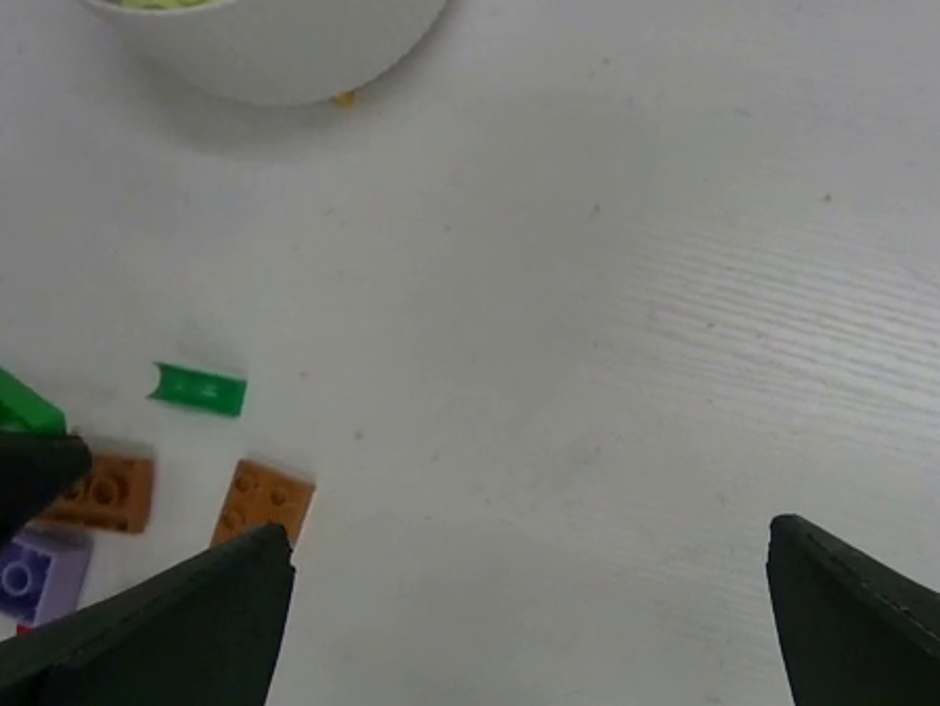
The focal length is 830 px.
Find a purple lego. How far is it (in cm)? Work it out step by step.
Pixel: (30, 583)
Edge pixels: (19, 623), (42, 533)
Apparent size = sqrt((42 - 19)**2 + (623 - 533)**2) = 93 px
Physical size ~ 3.6 cm
Depth = focal length * physical size / apparent size = 830 * 3.6 / 93 = 32.1 cm
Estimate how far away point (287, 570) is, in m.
0.15
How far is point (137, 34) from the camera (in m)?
0.27
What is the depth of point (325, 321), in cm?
33.7
